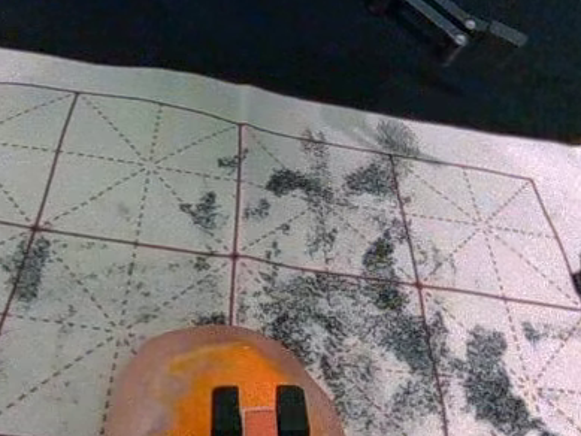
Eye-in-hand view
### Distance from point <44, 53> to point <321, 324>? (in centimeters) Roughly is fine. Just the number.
24

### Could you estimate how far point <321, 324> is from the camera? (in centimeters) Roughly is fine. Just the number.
28

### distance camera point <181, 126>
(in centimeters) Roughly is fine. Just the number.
34

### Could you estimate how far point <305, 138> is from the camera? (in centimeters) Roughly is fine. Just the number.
37

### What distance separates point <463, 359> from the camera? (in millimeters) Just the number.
295

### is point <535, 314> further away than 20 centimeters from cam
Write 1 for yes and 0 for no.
1

